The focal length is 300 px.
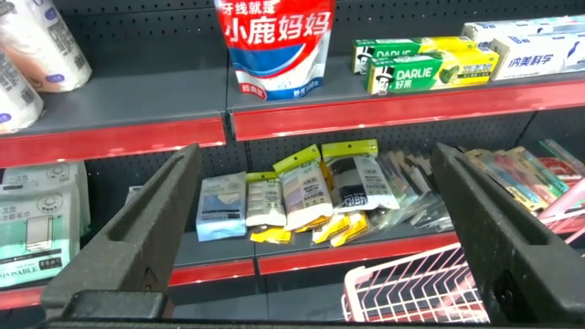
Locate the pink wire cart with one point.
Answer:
(416, 288)

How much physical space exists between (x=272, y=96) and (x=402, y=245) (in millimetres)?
551

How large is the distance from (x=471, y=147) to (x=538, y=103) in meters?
0.563

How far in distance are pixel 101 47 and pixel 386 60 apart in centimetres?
54.1

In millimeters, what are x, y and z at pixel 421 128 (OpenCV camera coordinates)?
(395, -106, 919)

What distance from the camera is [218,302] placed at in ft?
3.376

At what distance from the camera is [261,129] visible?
415mm

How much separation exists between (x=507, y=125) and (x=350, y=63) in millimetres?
755

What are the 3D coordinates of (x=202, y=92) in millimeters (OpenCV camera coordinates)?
(-137, -107, 457)

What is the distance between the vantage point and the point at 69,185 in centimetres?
72.4

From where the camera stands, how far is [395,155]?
0.888 m

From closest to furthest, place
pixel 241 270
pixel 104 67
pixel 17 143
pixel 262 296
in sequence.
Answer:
pixel 17 143, pixel 104 67, pixel 241 270, pixel 262 296

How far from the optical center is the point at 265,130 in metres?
0.416

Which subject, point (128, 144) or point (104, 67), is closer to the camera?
point (128, 144)

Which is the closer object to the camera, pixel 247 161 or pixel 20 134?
pixel 20 134

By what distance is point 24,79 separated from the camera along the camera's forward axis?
401 millimetres

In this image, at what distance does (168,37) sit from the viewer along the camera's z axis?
0.613m

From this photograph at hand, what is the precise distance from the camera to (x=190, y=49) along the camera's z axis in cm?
57.5
